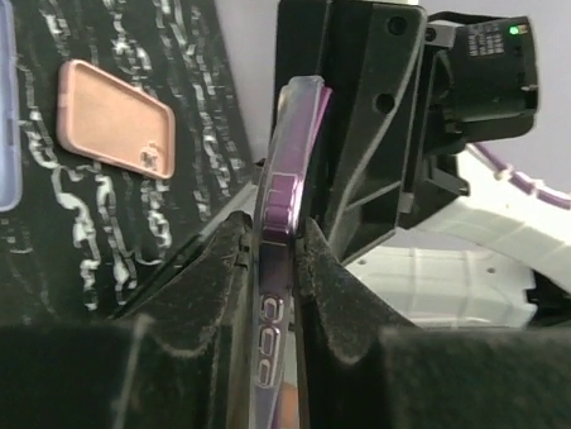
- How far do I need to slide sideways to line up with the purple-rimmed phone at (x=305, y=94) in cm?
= 1.0 to the right
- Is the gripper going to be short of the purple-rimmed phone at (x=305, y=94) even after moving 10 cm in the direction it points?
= No
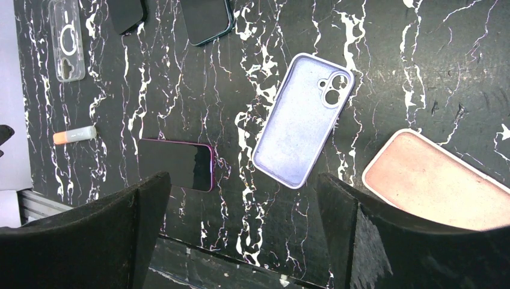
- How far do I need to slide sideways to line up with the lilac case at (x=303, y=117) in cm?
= 6.7 to the right
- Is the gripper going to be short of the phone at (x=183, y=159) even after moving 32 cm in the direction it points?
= No
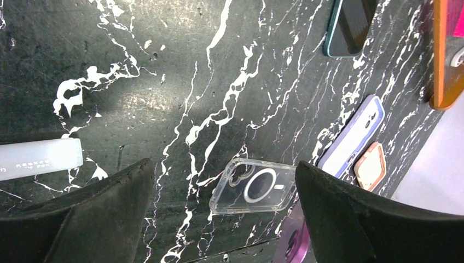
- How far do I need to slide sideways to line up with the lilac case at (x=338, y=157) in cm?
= 19.1 to the right
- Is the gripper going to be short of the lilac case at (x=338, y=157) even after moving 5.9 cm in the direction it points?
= Yes
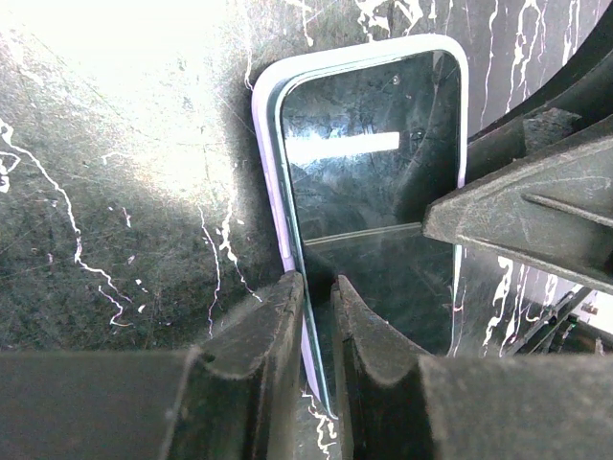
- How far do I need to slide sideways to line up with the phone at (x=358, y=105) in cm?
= 1.4 to the right
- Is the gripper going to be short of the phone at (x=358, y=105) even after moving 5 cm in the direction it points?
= No
